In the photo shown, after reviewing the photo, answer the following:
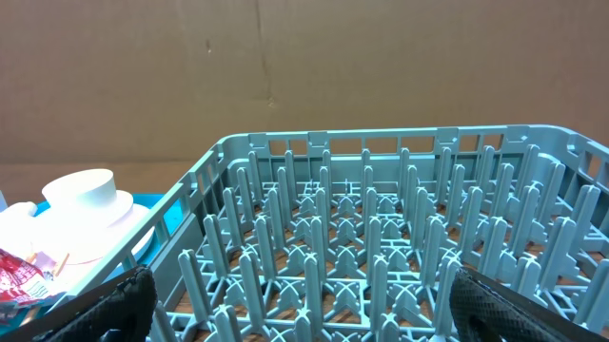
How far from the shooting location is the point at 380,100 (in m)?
0.56

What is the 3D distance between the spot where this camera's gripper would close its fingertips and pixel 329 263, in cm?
26.7

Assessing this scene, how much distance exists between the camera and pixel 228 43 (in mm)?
549

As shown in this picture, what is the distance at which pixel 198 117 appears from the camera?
24.47 inches

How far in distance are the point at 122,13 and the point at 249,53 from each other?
0.24 m

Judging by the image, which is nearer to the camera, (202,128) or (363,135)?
(363,135)

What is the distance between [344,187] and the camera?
0.48 metres

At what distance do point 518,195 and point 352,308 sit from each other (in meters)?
0.32

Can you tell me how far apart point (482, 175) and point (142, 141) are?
2.139 feet

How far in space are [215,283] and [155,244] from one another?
0.12 meters

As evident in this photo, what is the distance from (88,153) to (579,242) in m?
0.88

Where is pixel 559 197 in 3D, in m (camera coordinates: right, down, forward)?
(0.348, 0.037, 0.412)

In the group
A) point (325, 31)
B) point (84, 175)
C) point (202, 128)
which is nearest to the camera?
point (84, 175)

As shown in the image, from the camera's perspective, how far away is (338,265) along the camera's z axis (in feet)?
1.04

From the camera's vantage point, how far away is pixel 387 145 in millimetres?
572

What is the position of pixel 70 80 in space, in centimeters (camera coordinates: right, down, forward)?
(-47.5, -18.4, 62.9)

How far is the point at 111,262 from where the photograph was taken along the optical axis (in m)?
0.24

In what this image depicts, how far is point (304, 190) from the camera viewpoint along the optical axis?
0.48 metres

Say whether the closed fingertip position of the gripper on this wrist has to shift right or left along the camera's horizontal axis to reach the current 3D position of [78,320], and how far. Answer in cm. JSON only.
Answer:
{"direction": "left", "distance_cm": 4.6}

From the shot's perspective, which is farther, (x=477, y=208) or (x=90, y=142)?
(x=90, y=142)

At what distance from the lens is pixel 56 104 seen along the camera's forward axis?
66.0cm

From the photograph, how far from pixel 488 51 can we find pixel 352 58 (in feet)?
0.72

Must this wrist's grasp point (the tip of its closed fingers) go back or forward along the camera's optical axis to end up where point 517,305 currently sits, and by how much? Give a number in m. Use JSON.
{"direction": "back", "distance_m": 0.027}

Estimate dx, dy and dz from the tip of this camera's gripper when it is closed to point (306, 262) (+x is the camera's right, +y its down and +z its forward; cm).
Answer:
(0.4, 3.5, 13.7)

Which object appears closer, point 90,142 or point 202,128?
point 202,128

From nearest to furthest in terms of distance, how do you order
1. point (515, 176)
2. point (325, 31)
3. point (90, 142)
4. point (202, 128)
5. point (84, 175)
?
point (84, 175)
point (515, 176)
point (325, 31)
point (202, 128)
point (90, 142)

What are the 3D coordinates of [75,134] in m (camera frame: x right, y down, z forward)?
(-0.507, -0.079, 0.686)
